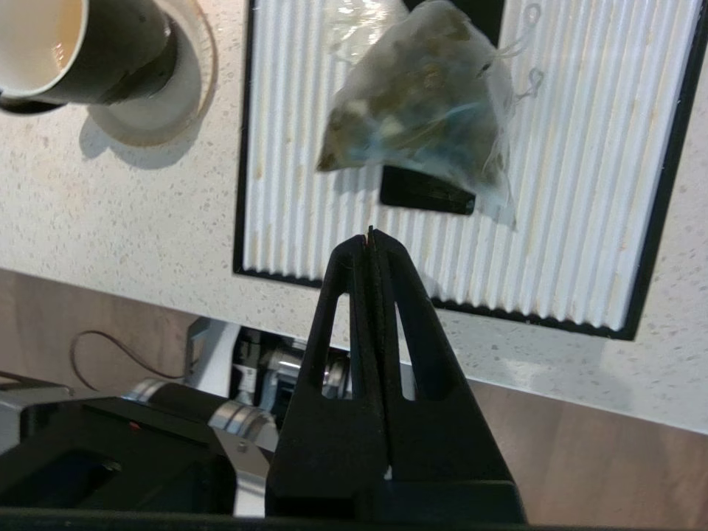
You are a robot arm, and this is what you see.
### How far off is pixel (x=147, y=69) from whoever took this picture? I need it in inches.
11.7 in.

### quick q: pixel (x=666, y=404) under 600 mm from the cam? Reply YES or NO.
YES.

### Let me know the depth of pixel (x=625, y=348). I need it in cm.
28.7 cm.

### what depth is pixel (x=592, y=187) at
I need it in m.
0.278 m.

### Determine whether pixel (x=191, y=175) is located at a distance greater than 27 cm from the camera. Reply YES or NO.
YES.

